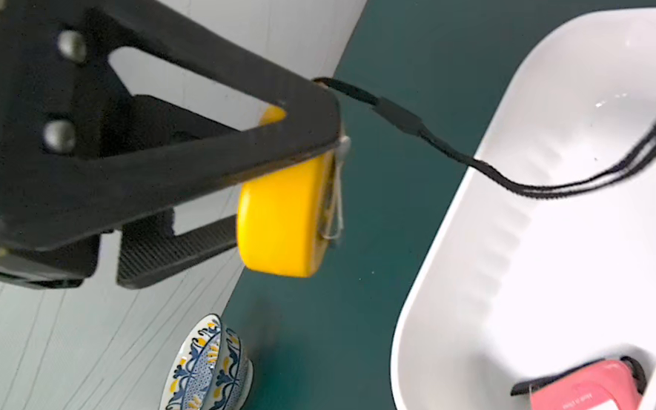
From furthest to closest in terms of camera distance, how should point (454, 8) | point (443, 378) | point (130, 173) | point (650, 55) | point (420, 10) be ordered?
1. point (420, 10)
2. point (454, 8)
3. point (443, 378)
4. point (650, 55)
5. point (130, 173)

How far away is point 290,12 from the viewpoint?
2.416 feet

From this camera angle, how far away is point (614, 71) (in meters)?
0.290

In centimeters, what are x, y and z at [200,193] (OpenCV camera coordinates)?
(-2.9, -0.3, 13.6)

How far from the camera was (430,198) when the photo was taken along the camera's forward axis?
0.443m

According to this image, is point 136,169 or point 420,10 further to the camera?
point 420,10

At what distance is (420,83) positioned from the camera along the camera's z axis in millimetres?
539

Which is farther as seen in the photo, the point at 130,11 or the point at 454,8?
the point at 454,8

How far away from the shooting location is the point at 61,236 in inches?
4.89

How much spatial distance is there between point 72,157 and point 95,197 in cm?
1.0

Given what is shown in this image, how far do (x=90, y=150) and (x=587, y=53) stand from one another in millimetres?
278

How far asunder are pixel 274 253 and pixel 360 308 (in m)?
0.322

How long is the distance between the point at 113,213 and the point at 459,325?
23.5 centimetres

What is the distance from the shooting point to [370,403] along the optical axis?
15.95 inches

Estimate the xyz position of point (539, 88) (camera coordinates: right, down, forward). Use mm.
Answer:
(137, -71, 299)

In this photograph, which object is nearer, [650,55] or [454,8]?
[650,55]

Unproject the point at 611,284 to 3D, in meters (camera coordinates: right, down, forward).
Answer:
(0.165, 0.044, 0.261)

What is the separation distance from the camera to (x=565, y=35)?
11.27 inches

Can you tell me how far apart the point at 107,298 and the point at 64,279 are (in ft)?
1.870

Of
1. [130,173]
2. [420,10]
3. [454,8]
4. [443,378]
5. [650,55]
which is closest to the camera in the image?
[130,173]

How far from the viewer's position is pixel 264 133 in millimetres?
141

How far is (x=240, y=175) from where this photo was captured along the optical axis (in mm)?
138
